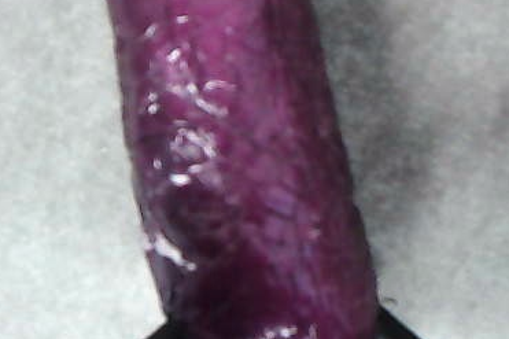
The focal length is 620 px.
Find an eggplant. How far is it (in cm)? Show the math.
Location: (258, 253)
Opposite edges: (134, 179), (340, 140)
Apparent span = √((340 − 134)² + (179 − 140)²) = 210 px
True span ≈ 3.4 cm
Depth = focal length × true span / apparent span = 620 × 3.4 / 210 = 10.0 cm
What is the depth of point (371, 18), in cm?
12.2
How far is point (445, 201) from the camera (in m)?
0.13
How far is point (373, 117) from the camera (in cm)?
12.8
